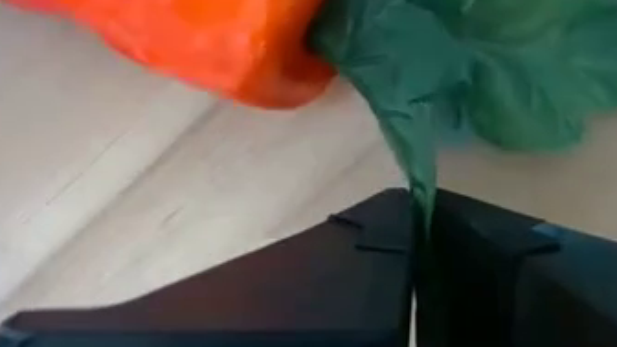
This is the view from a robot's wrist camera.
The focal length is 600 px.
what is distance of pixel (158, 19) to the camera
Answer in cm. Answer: Roughly 11.4 cm.
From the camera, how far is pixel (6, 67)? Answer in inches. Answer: I'd say 6.4 in.
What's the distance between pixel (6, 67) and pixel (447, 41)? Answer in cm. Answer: Straight line: 11.8 cm.
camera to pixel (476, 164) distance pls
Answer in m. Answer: Depth: 0.122 m.
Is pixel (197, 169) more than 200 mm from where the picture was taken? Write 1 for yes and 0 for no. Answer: 0
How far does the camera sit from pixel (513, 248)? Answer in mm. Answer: Maybe 67 mm.
